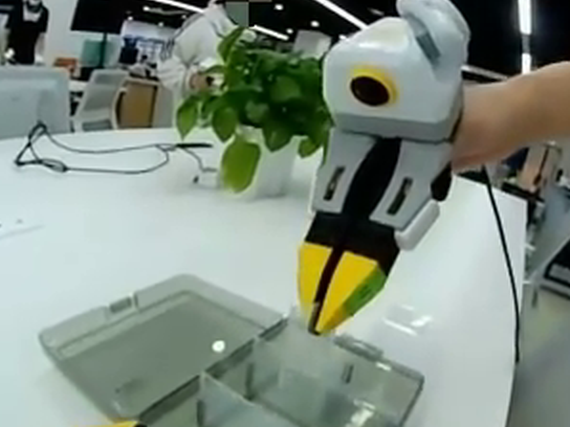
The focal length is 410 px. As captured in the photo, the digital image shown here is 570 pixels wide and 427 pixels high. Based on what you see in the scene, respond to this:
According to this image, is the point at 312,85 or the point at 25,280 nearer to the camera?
the point at 25,280

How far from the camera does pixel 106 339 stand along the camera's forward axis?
269mm

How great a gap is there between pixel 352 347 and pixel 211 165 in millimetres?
710

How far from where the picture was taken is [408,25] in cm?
20.6

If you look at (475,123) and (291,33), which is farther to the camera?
(291,33)

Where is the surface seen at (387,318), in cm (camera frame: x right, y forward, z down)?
(11.0, 41.8, 11.4)

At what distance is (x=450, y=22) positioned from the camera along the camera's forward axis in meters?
0.19

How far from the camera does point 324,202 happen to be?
0.805 feet

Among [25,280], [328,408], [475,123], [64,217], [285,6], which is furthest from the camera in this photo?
[285,6]

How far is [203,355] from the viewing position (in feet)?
0.91

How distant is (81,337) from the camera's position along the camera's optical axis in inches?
10.27

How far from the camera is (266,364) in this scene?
0.29 metres

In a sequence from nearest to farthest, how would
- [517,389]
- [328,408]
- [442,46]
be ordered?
[442,46], [328,408], [517,389]

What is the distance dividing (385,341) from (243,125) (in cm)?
45.7

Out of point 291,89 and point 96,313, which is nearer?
point 96,313

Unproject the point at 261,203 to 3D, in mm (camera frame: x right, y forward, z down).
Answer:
(-44, 733, -18)

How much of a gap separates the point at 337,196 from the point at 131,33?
5.76 metres

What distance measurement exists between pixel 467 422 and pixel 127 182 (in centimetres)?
65.9

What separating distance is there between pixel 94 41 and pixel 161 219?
3509mm

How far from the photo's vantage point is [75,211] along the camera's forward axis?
1.774 ft

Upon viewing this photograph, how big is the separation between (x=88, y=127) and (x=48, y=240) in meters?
2.49

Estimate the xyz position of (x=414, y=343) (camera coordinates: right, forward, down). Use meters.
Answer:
(0.127, 0.375, 0.131)

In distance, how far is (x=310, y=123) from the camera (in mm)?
696
